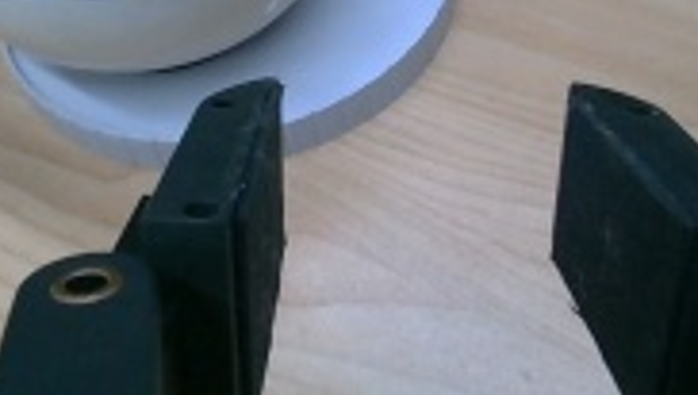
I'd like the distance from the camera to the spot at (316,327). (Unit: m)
0.231m
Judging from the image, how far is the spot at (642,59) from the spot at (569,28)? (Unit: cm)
2.7cm
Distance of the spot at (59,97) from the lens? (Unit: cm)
27.4cm
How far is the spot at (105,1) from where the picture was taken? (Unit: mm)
215mm
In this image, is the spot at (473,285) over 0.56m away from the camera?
Nope
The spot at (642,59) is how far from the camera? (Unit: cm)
27.4cm
